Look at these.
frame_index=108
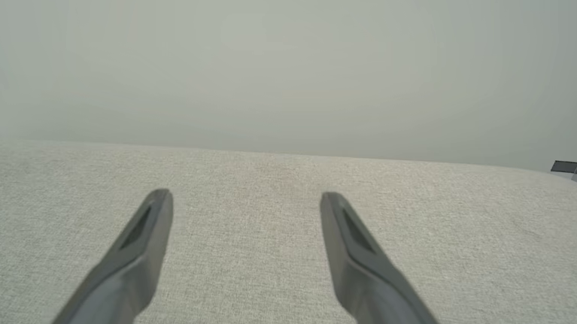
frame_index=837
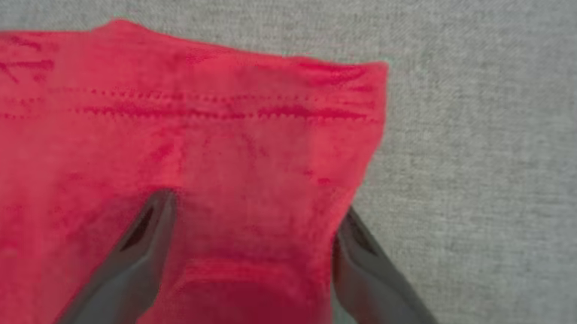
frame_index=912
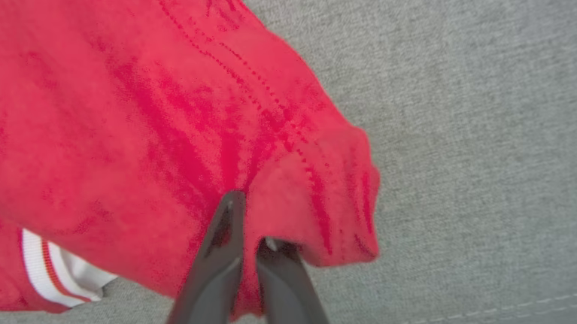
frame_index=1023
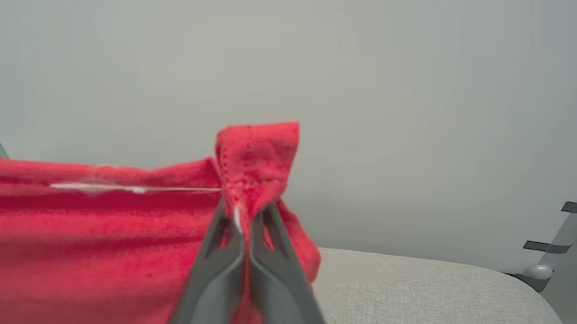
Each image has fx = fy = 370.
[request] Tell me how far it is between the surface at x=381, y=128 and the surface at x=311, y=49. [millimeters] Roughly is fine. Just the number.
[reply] 166
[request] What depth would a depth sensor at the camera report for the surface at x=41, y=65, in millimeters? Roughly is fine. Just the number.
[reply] 657
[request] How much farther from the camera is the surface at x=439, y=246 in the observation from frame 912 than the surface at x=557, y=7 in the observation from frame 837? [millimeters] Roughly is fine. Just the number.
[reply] 21
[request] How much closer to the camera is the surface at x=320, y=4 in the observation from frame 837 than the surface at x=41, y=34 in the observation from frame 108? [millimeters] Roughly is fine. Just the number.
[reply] 517
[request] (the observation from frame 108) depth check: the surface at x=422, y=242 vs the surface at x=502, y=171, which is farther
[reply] surface at x=502, y=171
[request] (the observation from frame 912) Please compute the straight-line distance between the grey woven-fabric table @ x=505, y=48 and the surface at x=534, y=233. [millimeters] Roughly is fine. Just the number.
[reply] 68
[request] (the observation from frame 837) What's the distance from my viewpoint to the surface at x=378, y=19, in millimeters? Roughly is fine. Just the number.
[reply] 121
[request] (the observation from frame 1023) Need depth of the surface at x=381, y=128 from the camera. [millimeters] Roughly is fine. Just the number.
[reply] 602
